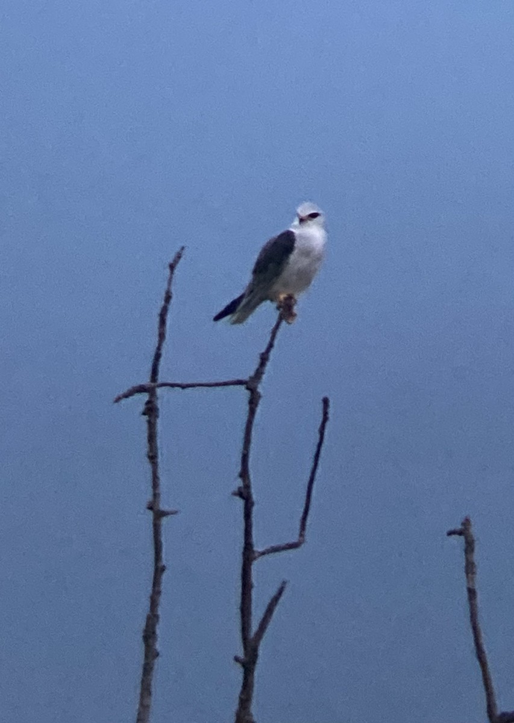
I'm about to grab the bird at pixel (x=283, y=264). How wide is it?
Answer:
about 0.12 metres
